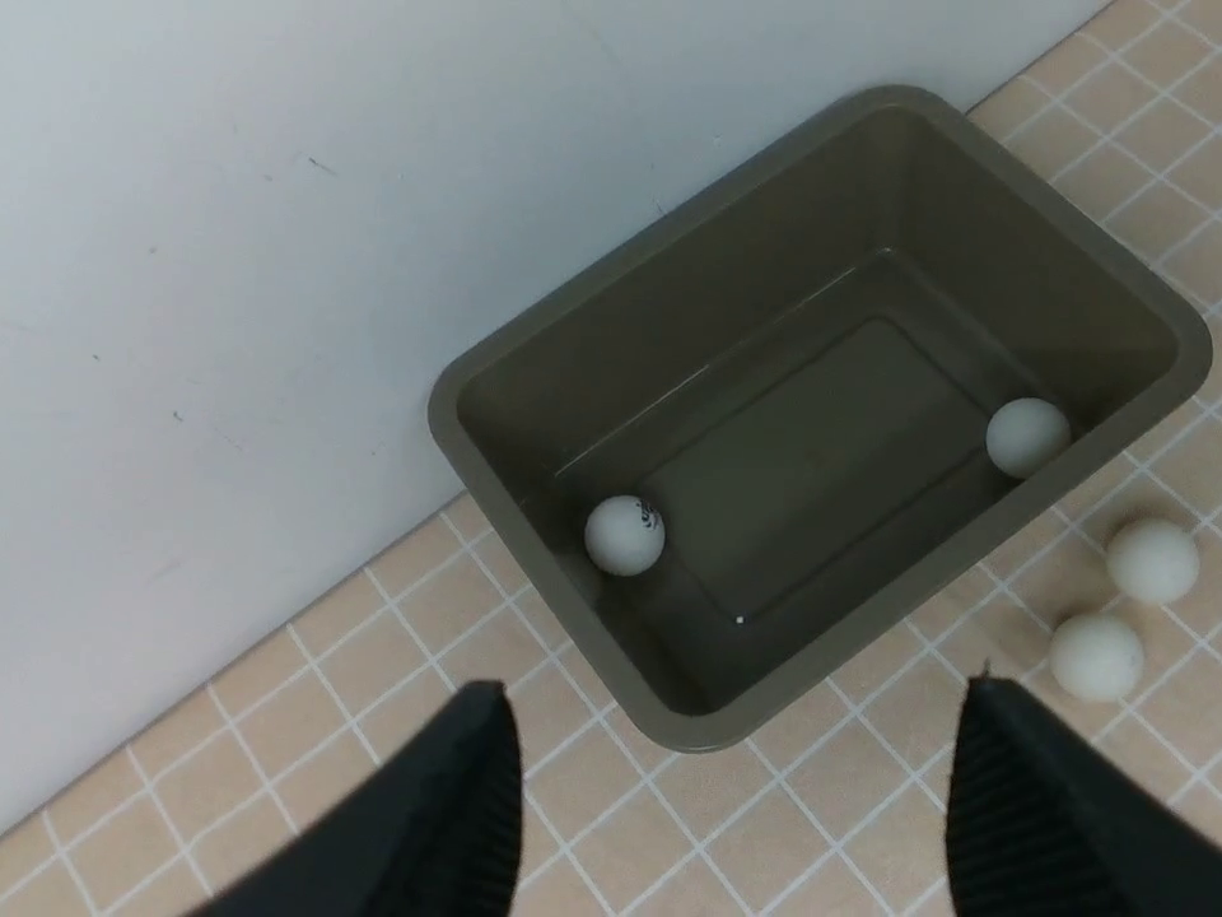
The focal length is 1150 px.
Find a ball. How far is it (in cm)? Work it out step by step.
Pixel: (626, 524)
Endpoints: (596, 507), (652, 564)
Apparent size = √((652 - 596)² + (564 - 507)²) = 80 px
True size ≈ 3.9 cm
Depth = focal length × true size / apparent size = 1150 × 3.9 / 80 = 56.1 cm
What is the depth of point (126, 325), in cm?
41.7
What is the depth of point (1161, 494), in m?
0.57
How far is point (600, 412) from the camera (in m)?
0.61
